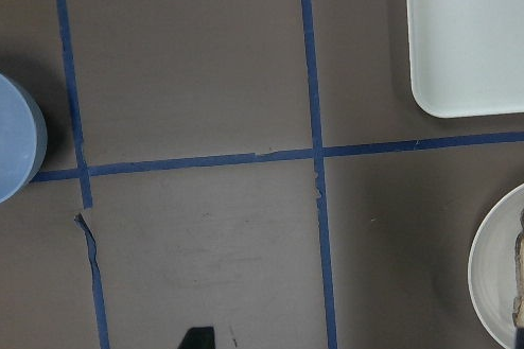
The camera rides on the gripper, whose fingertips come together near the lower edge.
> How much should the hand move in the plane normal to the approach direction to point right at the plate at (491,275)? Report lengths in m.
0.162 m right and 0.095 m down
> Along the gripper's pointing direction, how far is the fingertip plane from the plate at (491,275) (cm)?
roughly 34.0 cm
